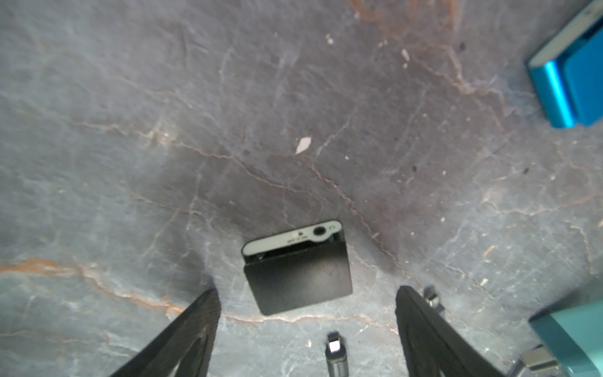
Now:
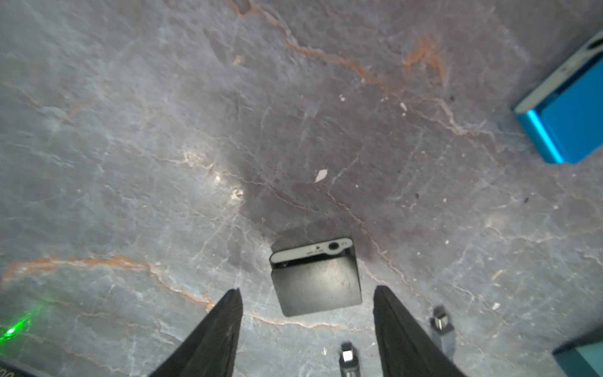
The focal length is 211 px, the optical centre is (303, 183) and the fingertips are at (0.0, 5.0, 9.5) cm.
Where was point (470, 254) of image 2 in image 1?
[465, 232]
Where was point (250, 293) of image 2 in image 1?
[220, 291]
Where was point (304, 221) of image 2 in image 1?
[283, 202]
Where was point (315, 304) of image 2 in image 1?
[299, 298]
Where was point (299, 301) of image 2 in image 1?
[280, 296]
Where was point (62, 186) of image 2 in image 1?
out of view
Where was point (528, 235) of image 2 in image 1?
[522, 208]
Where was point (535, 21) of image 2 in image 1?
out of view
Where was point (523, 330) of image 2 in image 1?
[506, 302]
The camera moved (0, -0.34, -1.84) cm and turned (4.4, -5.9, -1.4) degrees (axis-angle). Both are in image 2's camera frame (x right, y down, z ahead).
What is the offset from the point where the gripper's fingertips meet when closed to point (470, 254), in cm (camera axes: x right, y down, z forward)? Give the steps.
In image 1: (465, 232)
Lens distortion: small
Corrected for the turn = (465, 232) rotated by (-4.4, 5.9, 1.4) degrees = (505, 260)
Shift in x = 505 - 470 = 35 px
Pixels from centre = 505 - 303 = 202 px
Depth = (focal length · move right - pixels from centre · move ahead) / shift = (211 · 0 - 202 · (-1.84)) / 35 = (0 - (-371.68)) / 35 = 371.68 / 35 = 10.6 cm
Right of the camera ≈ 8.4 cm
Down from the camera ≈ 3.4 cm
From the fingertips = (right, down, depth) - fingertips = (8.4, 3.4, 10.6) - (0.0, 5.0, 9.5) = (8.4, -1.6, 1.1) cm
Would closing now pinch that exact spot? no
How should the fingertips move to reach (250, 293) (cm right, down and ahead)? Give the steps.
In image 1: (220, 291)
Lens distortion: small, but non-square pixels can throw off triangulation
Depth ≈ 10.9 cm
Right of the camera ≈ -2.8 cm
Down from the camera ≈ 5.3 cm
From the fingertips = (right, down, depth) - fingertips = (-2.8, 5.3, 10.9) - (0.0, 5.0, 9.5) = (-2.8, 0.3, 1.4) cm
Would closing now pinch that exact spot? maybe
